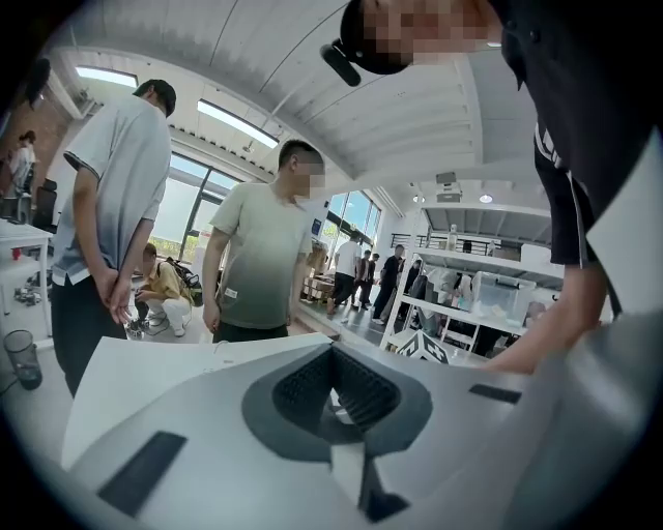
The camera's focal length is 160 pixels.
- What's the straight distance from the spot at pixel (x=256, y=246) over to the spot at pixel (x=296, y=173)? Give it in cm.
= 30.1
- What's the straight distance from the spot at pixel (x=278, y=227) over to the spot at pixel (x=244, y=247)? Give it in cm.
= 13.8
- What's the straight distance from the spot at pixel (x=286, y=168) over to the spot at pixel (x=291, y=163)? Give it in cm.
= 2.9
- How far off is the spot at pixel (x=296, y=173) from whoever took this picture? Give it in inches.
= 20.2
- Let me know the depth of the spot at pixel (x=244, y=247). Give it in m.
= 0.499
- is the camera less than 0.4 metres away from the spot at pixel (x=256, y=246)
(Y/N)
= N
